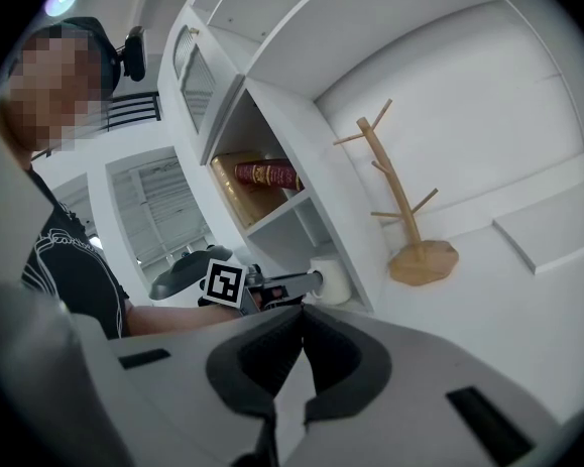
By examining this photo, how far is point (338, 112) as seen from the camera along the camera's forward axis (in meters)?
0.339

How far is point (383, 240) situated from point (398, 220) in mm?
69

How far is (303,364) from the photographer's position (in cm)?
22.2

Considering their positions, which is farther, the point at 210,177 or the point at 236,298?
the point at 210,177

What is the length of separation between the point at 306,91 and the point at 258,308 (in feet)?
1.640

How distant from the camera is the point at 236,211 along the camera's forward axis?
411 mm

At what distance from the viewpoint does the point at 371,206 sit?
0.363 meters

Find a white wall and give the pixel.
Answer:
(466, 97)

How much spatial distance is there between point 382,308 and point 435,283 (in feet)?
0.367

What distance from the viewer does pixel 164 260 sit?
3.818 metres

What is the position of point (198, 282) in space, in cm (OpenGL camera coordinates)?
(-44.8, -23.5, -65.4)

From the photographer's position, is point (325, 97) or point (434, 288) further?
point (325, 97)

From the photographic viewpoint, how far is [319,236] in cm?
57.2

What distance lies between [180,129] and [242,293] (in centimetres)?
169.6

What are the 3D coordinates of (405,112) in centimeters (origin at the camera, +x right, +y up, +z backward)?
(26.1, 28.4, -24.1)

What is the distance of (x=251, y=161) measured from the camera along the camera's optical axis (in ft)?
1.239

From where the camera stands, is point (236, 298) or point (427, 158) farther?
point (427, 158)

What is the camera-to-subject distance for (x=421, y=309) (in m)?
0.190
